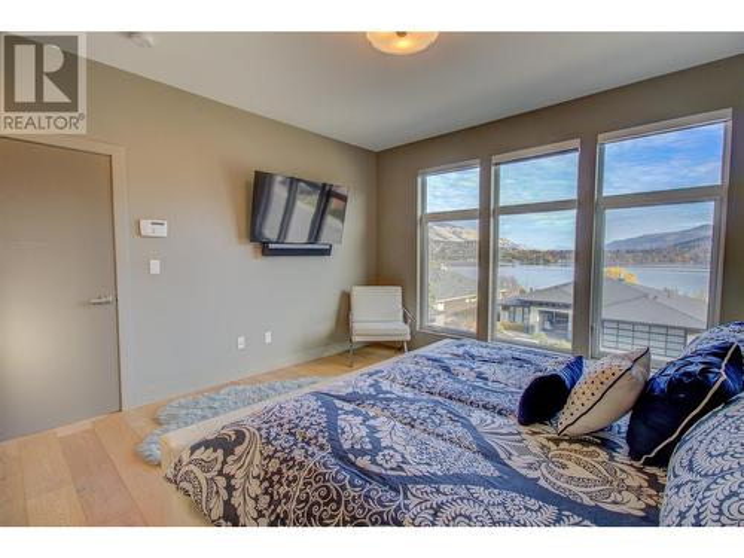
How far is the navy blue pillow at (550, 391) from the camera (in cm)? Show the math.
Edges: (573, 357), (534, 424)
Actual size ≈ 29.4 cm
Size in the image = sqrt((573 - 534)^2 + (424 - 357)^2) = 78 px
Focal length ≈ 350 px
Distance = focal length * actual size / size in the image = 350 * 29.4 / 78 = 131.9 cm
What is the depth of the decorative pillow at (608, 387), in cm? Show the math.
Edges: (637, 348), (578, 437)
Actual size ≈ 35.9 cm
Size in the image = sqrt((637 - 578)^2 + (437 - 348)^2) = 107 px
Distance = focal length * actual size / size in the image = 350 * 35.9 / 107 = 117.4 cm
